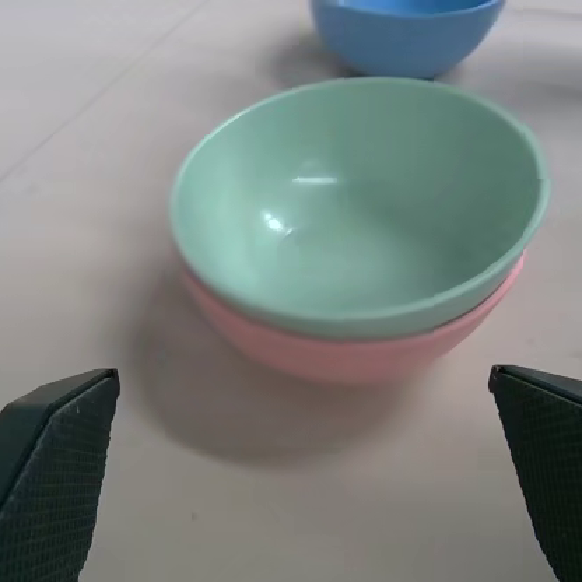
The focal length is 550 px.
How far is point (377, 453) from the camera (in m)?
0.20
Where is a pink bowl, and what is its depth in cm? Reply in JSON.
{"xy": [349, 363], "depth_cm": 18.4}
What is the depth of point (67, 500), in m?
0.08
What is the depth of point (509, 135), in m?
0.21
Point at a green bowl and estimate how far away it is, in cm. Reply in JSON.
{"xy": [356, 209], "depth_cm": 26.7}
